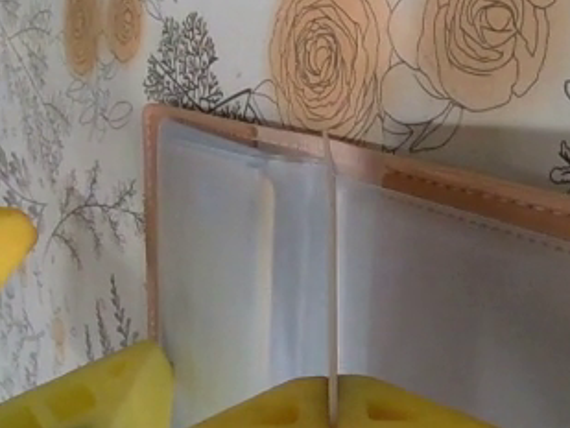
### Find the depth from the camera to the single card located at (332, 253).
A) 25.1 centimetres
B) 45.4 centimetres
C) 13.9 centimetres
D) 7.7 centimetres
C)

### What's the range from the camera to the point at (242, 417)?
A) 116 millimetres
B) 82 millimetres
B)

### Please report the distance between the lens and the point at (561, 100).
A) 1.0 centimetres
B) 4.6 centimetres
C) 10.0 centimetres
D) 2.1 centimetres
C)

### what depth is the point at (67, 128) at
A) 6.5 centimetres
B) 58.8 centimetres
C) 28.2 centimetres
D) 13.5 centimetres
C)

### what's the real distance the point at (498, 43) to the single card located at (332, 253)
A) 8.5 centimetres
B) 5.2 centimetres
B)

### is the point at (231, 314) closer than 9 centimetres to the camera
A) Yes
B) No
B)

